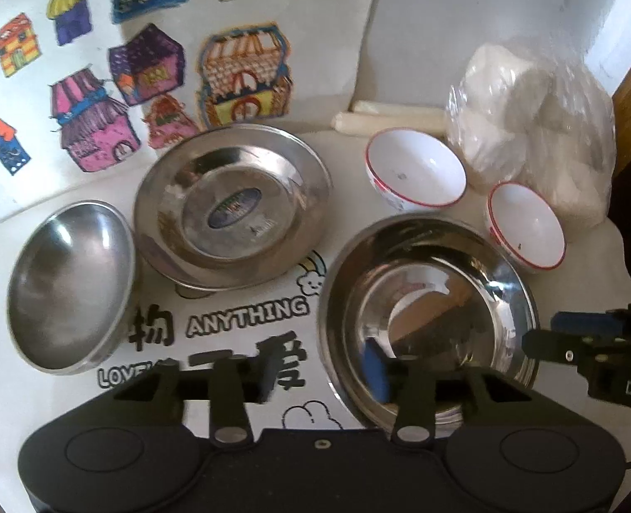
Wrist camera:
- camera-to-small steel bowl distance (m): 0.184
- can see the steel plate: Yes.
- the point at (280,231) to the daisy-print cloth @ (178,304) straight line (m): Not in view.
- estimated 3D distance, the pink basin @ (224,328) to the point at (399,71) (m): No pink basin in view.
- the point at (85,318) range from camera (m): 0.176
- distance camera to the large steel basin @ (427,311) (m): 0.215
- printed tablecloth (x, y): (243,315)
- lens-to-point at (429,75) distance (m): 0.274
